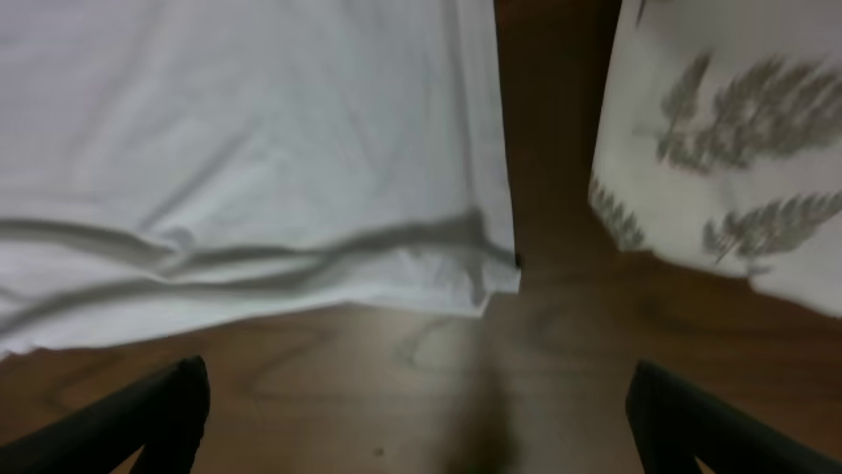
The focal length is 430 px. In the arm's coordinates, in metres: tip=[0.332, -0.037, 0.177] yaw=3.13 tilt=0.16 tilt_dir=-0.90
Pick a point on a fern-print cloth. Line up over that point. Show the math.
Fern-print cloth: at (717, 184)
Going straight down, the gripper lands at: (449, 202)
Offset right in the image ~ 0.129 m
Offset up in the image ~ 0.024 m
Image right, in the arm's axes = (cos(yaw), sin(yaw)) = (cos(3.13), sin(3.13)) = (-1.000, 0.012)
Image up, in the arm's axes = (-sin(yaw), cos(yaw)) = (-0.012, -1.000)
Move = offset right * image right + offset up * image up = 0.129 * (-1.000, 0.012) + 0.024 * (-0.012, -1.000) = (-0.129, -0.022) m
Goal = tip + move = (0.332, -0.037) + (-0.129, -0.022) = (0.203, -0.059) m
Distance to move = sqrt((-0.129)**2 + (-0.022)**2) = 0.131 m
Lined up before moving (within 0.02 m)? 0.131 >= 0.02, so no
